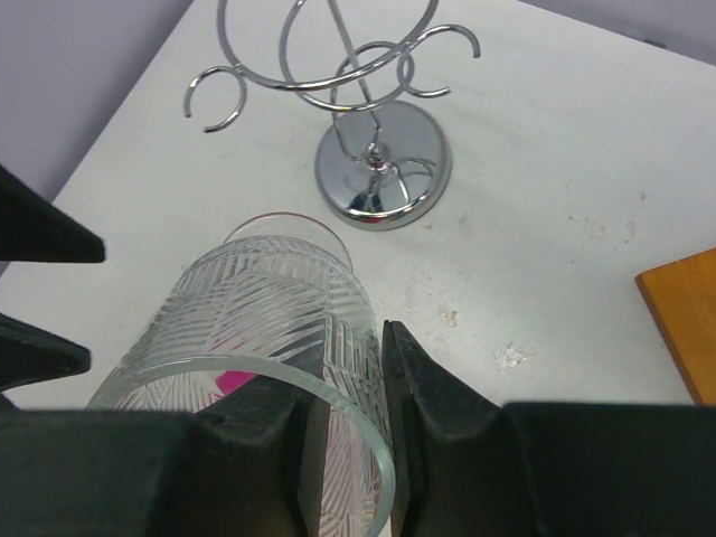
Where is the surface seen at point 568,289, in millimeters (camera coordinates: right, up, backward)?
(198, -19, -452)

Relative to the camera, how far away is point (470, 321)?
0.467 metres

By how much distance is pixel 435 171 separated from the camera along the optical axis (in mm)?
498

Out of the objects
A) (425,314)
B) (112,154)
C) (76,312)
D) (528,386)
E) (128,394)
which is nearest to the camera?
(128,394)

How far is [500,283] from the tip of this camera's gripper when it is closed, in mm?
348

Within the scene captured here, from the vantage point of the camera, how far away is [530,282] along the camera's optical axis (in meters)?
0.462

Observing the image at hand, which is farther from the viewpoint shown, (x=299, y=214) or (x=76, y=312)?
(x=76, y=312)

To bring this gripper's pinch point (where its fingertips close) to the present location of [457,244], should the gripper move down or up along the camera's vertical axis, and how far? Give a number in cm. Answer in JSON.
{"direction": "up", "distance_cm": 4.2}

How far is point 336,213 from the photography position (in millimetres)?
525

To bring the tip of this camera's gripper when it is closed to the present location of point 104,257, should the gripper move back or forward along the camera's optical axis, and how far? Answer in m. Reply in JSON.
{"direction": "forward", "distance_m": 0.121}

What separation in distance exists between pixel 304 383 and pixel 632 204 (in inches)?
18.16

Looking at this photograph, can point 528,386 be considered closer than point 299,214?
Yes

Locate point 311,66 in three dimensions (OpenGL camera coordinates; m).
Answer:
(-0.056, 0.244, -0.586)

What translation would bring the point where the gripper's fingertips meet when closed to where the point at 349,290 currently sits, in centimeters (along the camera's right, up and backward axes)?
(-0.2, 1.2, 1.3)

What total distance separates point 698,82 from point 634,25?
0.088m

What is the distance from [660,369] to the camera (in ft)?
1.366

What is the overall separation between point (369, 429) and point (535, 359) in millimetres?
387

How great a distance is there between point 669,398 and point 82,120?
73.5 cm

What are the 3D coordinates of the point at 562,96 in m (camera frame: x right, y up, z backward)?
(0.213, 0.179, -0.500)

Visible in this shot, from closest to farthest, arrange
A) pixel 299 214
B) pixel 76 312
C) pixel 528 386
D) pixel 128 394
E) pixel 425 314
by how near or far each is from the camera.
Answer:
pixel 128 394, pixel 528 386, pixel 425 314, pixel 299 214, pixel 76 312

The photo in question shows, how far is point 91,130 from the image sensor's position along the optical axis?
2.123 feet

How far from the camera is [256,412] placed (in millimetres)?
78

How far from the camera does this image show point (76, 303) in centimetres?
58.5

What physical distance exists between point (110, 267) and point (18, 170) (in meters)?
0.171

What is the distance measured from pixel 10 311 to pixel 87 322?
12.1 cm

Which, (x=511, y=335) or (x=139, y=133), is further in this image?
(x=139, y=133)

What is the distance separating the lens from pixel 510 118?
508mm
